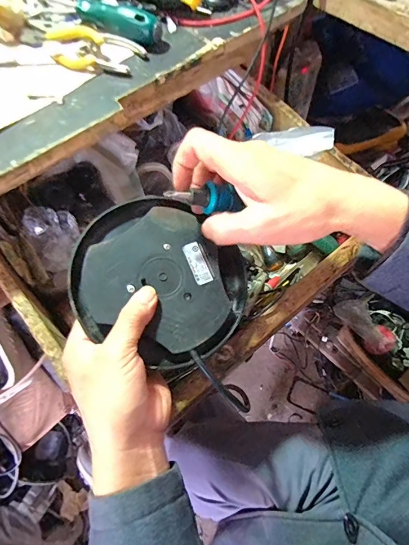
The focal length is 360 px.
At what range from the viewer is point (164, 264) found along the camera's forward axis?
12.60 inches

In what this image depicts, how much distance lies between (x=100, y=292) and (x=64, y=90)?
20.2 centimetres

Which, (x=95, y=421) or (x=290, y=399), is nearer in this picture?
(x=95, y=421)

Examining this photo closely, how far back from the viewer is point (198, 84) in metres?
0.445

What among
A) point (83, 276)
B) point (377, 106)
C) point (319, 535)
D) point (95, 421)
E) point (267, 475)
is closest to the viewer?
point (95, 421)

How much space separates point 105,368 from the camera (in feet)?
0.864

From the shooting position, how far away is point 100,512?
0.790 ft

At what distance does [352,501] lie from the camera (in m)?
0.340

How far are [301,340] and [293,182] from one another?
857mm

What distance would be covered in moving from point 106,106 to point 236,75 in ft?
0.731

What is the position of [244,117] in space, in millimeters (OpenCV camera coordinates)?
(53, -205, 476)

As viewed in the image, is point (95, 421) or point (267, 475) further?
point (267, 475)

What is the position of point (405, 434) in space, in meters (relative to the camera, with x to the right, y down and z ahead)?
(0.221, 0.178, 0.396)

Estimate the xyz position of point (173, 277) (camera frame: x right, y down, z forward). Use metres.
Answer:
(-0.028, 0.005, 0.318)

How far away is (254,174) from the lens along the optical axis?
0.262 m

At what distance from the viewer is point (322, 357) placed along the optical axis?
101.1 centimetres

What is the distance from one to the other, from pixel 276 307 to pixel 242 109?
10.94 inches

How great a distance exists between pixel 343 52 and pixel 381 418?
647mm

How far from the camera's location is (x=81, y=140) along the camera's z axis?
12.95 inches

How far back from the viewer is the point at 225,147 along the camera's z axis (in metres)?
0.271

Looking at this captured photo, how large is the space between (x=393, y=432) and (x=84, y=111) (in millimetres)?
467

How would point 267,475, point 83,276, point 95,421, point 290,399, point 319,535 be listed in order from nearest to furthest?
1. point 95,421
2. point 83,276
3. point 319,535
4. point 267,475
5. point 290,399

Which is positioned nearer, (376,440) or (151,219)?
(151,219)
